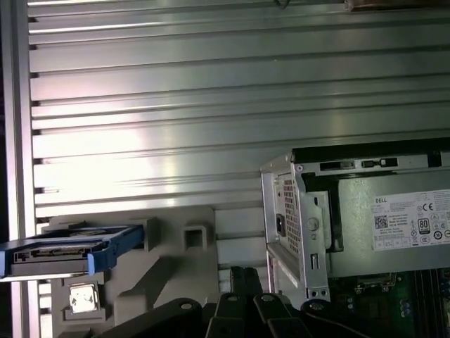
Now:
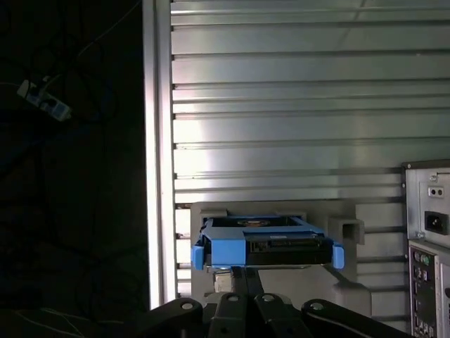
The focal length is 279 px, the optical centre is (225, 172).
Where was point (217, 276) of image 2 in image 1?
[72, 289]
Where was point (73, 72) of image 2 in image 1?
hidden
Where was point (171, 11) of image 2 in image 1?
[29, 31]
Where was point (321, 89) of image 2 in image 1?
[178, 99]
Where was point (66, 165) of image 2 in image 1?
hidden
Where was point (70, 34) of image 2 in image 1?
hidden
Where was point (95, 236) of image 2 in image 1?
hidden
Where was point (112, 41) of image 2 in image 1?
hidden
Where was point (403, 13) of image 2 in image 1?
[256, 22]
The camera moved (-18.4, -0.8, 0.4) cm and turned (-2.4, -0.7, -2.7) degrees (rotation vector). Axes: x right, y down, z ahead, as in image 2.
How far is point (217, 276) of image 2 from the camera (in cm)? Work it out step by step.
In image 1: (72, 289)
Lens distortion: small
Without the rotation = (72, 289) rotated by (2.4, 0.7, 2.7) degrees = (74, 268)
Disparity in x = 74 - 217 = -143 px
Pixels from centre = 74 - 225 = -151 px
Depth = (focal length * move right - pixels from centre * move ahead) / disparity = (279 * (-18.4) - (-151) * 0.4) / (-143) = (-5133.6 - (-60.4)) / (-143) = -5073.2 / (-143) = 35.5 cm
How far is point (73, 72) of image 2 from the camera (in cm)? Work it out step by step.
In image 1: hidden, so can't triangulate
Depth by eye ≈ 120.0 cm
